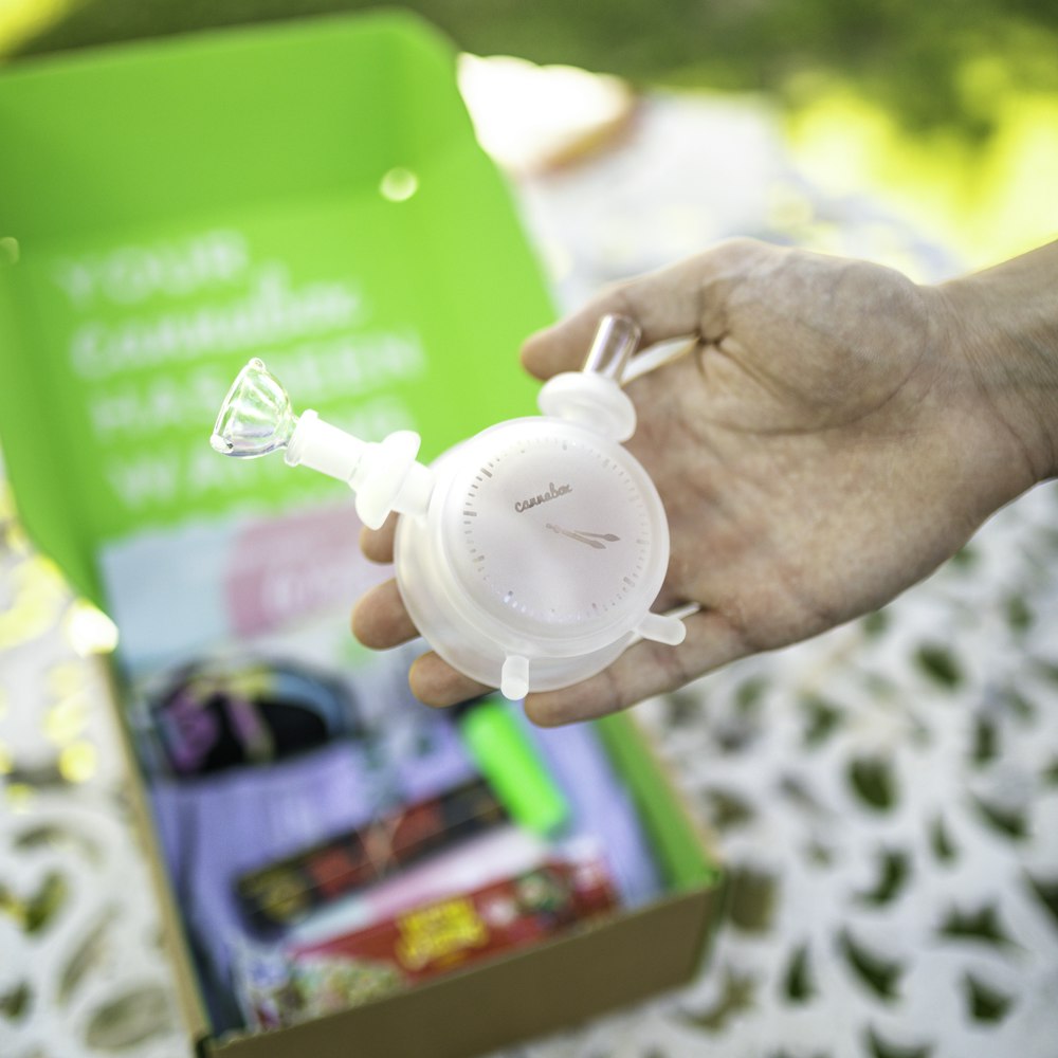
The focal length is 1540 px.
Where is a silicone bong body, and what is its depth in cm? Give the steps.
Pixel: (504, 520)
Endpoints: (224, 402), (681, 621)
Size in the image = √((681 − 224)² + (621 − 402)²) = 507 px
True size ≈ 15.1 cm
Distance from the camera = focal length × true size / size in the image = 1540 × 15.1 / 507 = 45.9 cm
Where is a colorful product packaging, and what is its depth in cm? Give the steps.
Pixel: (422, 942)
Endpoints: (244, 1002), (609, 881)
Size in the image = √((609 − 244)² + (1002 − 881)²) = 385 px
True size ≈ 13.4 cm
Distance from the camera = focal length × true size / size in the image = 1540 × 13.4 / 385 = 53.6 cm
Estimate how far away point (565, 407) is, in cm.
48.9
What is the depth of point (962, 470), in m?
0.510
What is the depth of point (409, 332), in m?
0.715
